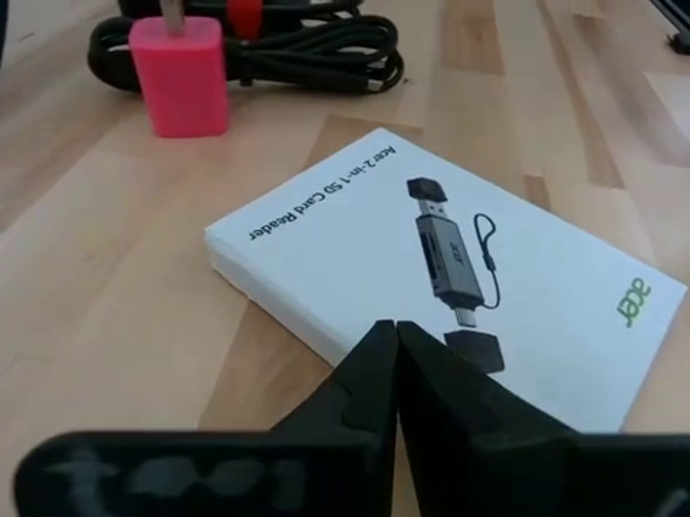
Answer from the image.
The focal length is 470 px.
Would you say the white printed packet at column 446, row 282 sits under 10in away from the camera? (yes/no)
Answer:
Yes.
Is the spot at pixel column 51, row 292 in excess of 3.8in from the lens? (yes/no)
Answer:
Yes.
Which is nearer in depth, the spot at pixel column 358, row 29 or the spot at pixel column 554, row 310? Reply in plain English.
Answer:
That's the spot at pixel column 554, row 310.
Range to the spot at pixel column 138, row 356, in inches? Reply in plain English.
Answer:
Around 5.1in.
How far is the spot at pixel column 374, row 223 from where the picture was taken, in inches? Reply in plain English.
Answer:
Roughly 6.2in.
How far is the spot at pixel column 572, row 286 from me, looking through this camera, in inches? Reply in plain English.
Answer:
Approximately 5.7in.
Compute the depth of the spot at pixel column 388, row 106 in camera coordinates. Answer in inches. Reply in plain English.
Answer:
The camera is 9.5in from the spot at pixel column 388, row 106.
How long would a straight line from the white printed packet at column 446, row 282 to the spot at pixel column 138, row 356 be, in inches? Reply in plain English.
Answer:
Straight line: 3.6in.
